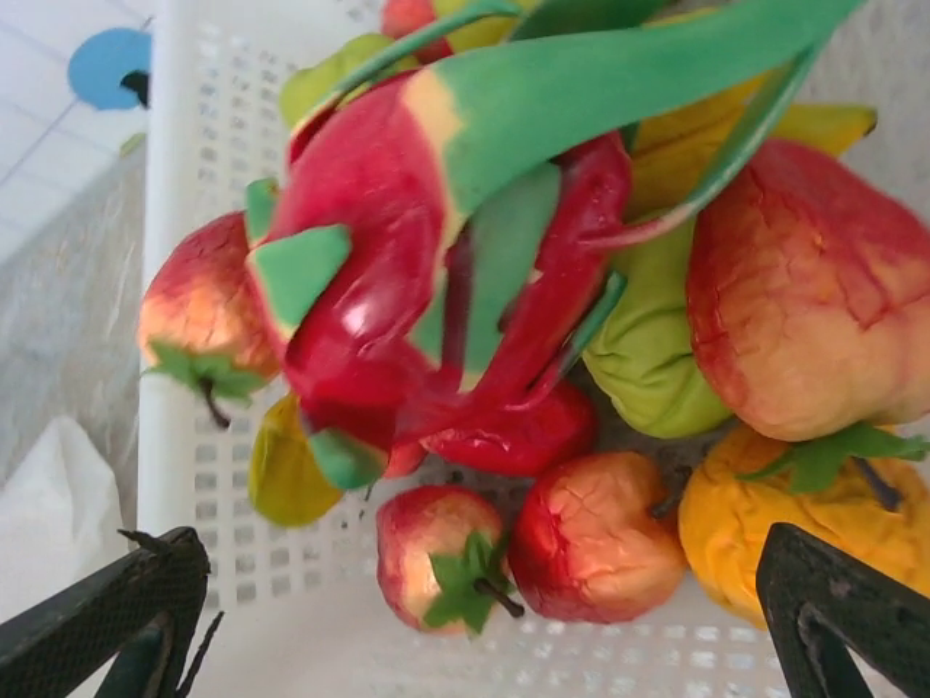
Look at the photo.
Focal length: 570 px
If I poke the green pear at column 654, row 349 on its left side, will it slide toward the centre of the photo?
=> No.
Shifting my gaze from the large apple at column 814, row 291 to the dragon fruit at column 422, row 247 in this shot, do my eyes move left or right?
=> Left.
To push the large apple at column 814, row 291 toward the dragon fruit at column 422, row 247, should I put my hand on the left or right side of the large apple at column 814, row 291, as seen from the camera?
=> Right.
Which side, left or right, should the arm veer to deliberately nudge the orange at column 770, row 509?
=> Right.
After spinning the image a half circle, would the green pear at column 654, row 349 lie right or left of centre?
=> Left.
With a gradient filter shading the lower part of the frame, which of the orange at column 770, row 509 or the large apple at column 814, row 291 receives heavier shading?
=> The orange.
